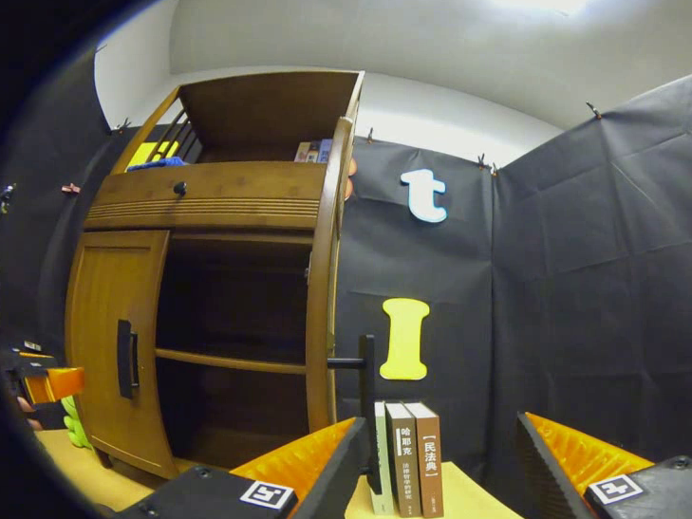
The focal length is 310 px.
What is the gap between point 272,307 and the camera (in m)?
0.822

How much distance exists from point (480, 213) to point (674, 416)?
3.843ft

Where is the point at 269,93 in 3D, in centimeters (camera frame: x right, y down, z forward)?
(-27.9, -57.1, 79.9)

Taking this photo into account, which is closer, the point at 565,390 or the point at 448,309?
the point at 565,390

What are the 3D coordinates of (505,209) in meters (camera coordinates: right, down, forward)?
(0.665, -0.259, 1.152)

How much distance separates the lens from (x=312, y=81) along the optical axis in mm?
750

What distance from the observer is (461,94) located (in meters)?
2.076

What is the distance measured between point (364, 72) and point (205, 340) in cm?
94.6

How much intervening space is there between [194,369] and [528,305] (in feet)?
3.679

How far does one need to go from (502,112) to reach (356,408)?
2604 millimetres

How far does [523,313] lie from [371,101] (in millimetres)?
1837

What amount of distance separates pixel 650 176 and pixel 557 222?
388 millimetres

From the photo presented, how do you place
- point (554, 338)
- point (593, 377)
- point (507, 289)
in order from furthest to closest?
point (507, 289) → point (554, 338) → point (593, 377)

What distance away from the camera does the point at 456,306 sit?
107.9 centimetres

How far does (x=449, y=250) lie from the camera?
1.163 meters

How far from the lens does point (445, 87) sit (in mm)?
2156

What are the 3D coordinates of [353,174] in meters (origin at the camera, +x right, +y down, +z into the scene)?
(0.017, -0.419, 1.283)

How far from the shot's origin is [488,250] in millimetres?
1178

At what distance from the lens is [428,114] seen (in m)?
1.882

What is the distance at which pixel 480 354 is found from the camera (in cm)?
101.4

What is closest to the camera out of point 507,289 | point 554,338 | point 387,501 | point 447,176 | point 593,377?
point 387,501

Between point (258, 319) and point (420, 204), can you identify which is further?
point (420, 204)

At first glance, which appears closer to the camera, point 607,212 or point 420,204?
point 607,212
